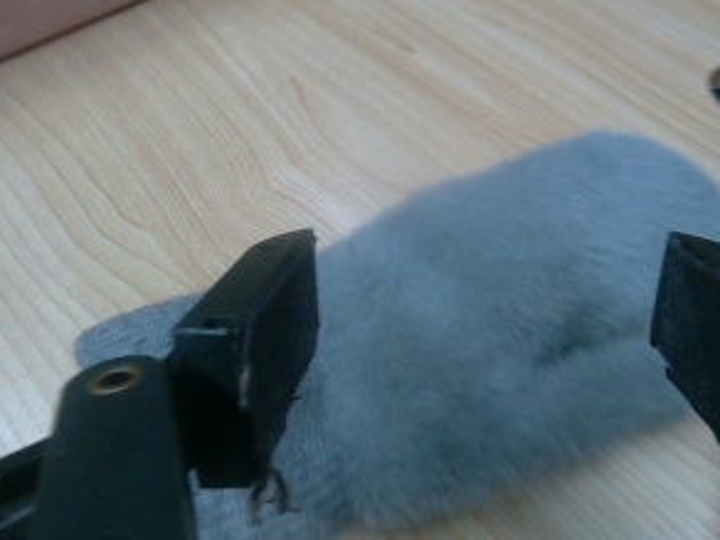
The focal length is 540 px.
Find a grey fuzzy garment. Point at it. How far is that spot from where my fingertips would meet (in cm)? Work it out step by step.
Where the fingertips would meet: pixel (475, 274), depth ~ 11.2 cm
Grey fuzzy garment: pixel (486, 358), depth ~ 15.5 cm
Ahead = object depth - fingertip depth = 15.5 - 11.2 = 4.3 cm
Right of the fingertips ~ 0.7 cm
Down from the fingertips ~ 2.7 cm
Straight-line distance = sqrt(ahead**2 + right**2 + down**2) = sqrt(4.3**2 + 0.7**2 + 2.7**2) = 5.1 cm
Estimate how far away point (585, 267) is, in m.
0.173
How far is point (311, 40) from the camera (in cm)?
27.8
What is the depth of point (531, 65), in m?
0.273
